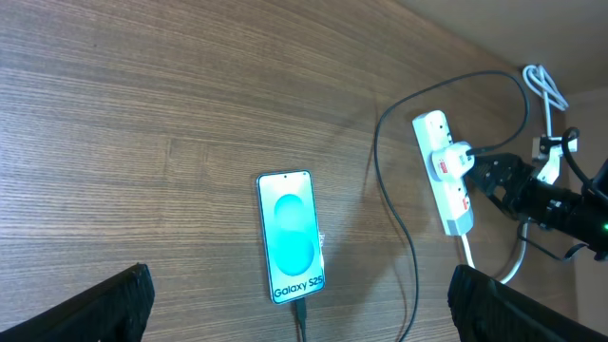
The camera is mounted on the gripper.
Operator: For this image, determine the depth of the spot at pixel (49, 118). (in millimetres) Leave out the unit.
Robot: 262
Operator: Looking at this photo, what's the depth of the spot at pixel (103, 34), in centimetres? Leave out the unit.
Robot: 28.8
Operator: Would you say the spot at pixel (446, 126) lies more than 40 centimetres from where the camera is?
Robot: Yep
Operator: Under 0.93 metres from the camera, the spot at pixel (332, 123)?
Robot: Yep
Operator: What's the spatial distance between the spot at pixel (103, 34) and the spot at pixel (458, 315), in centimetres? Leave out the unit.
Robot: 35.3
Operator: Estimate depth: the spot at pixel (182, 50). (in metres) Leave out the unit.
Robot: 0.324
